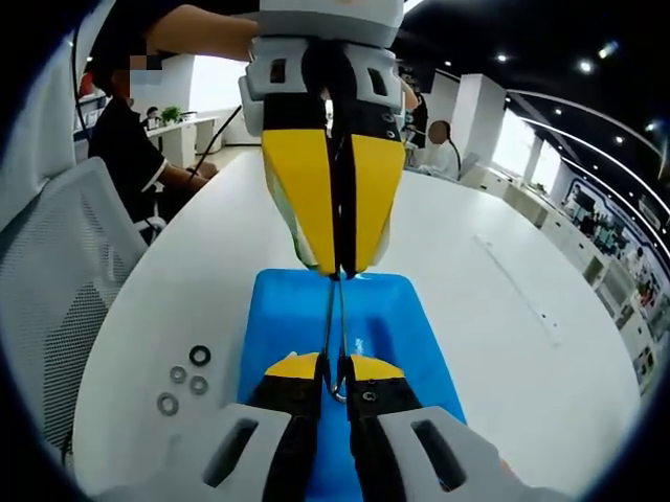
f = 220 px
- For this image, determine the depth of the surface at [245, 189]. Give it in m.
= 0.400
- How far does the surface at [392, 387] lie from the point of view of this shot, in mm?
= 74
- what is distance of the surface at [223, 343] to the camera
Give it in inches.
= 6.1
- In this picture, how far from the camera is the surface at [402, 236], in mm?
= 343
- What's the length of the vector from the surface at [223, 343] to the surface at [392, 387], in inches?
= 5.6
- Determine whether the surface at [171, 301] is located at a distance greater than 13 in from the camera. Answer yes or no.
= No.
